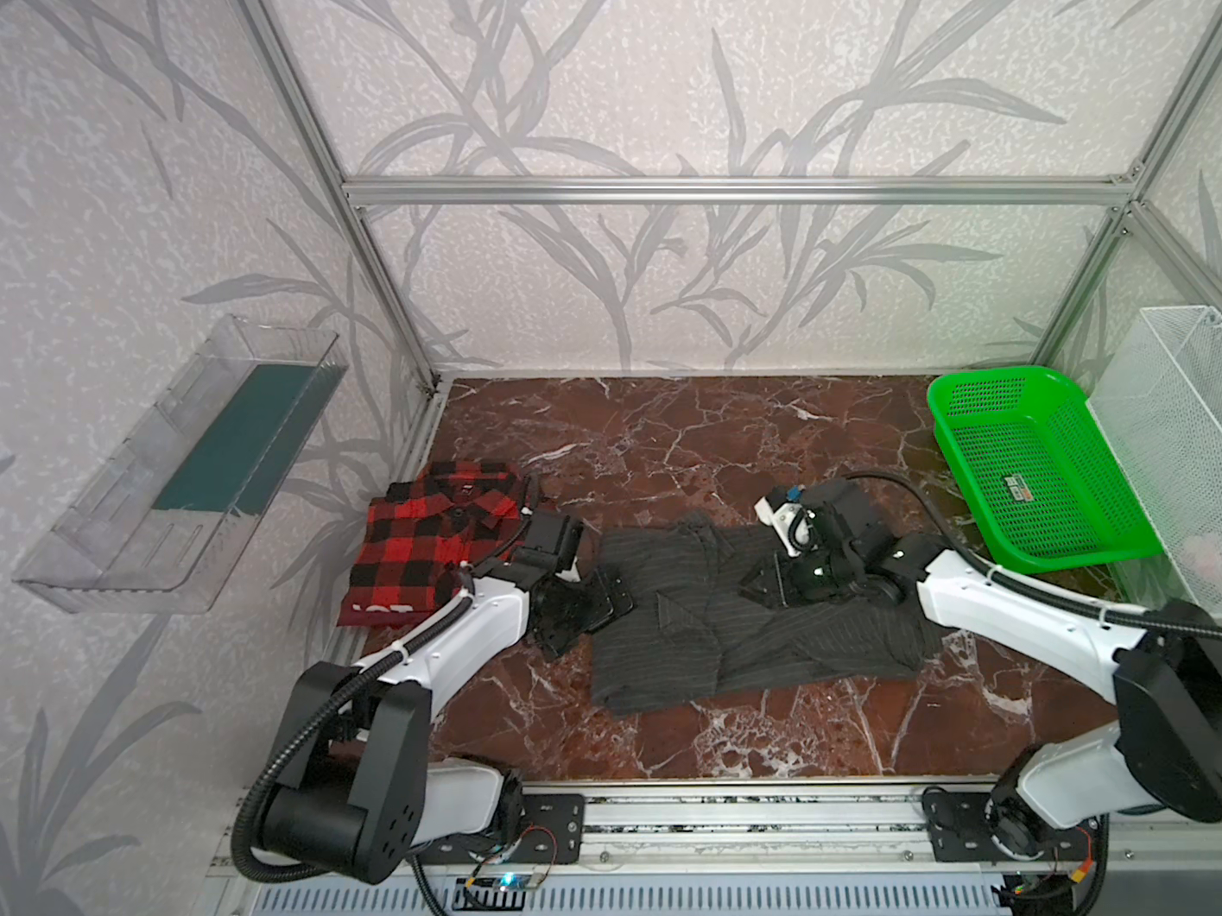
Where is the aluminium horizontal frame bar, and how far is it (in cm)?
(443, 188), 95.8 cm
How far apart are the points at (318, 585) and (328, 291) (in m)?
0.45
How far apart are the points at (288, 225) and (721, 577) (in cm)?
79.2
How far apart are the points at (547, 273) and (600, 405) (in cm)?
25.6
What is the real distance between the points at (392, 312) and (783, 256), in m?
0.69
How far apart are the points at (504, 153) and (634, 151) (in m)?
0.19
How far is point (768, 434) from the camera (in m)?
1.16
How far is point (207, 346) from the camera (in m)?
0.73
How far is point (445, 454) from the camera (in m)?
1.14
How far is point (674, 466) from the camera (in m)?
1.11
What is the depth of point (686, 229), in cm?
105.2
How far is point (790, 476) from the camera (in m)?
1.10
